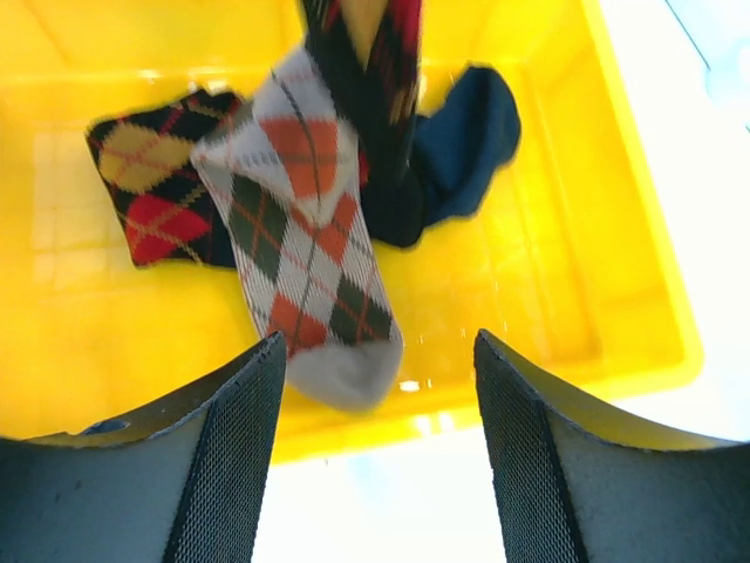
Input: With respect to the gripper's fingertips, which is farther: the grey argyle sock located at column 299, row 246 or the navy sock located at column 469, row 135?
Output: navy sock
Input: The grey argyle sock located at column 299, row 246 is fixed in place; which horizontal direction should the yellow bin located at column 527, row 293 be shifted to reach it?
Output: left
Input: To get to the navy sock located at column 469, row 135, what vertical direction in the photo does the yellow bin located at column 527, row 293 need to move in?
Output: up
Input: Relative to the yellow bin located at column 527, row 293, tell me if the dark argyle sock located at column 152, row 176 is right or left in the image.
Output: left
